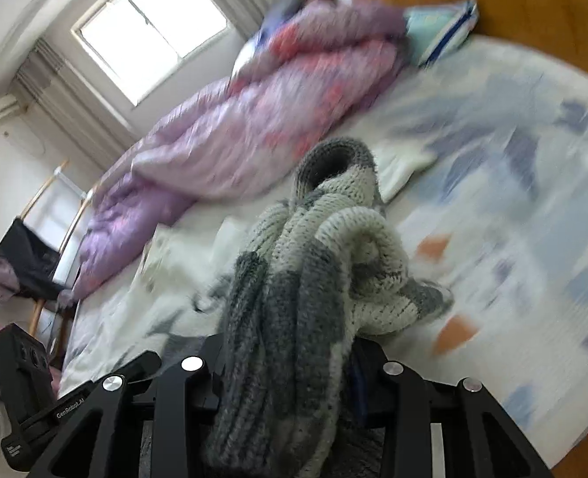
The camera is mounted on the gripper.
Question: sweater visible? True or false?
Answer: true

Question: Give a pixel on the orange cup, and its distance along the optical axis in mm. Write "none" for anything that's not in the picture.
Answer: none

